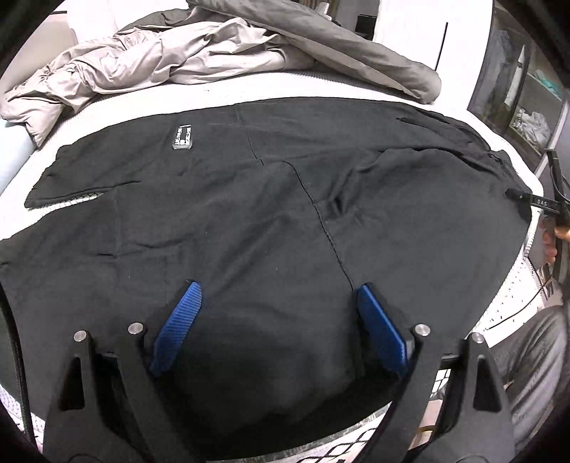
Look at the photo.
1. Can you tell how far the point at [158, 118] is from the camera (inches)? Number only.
12.0
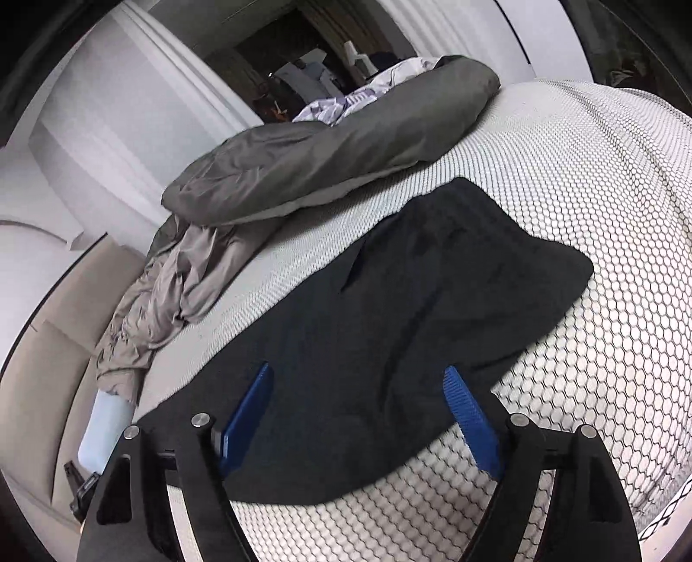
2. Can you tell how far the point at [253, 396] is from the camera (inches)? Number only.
3.6
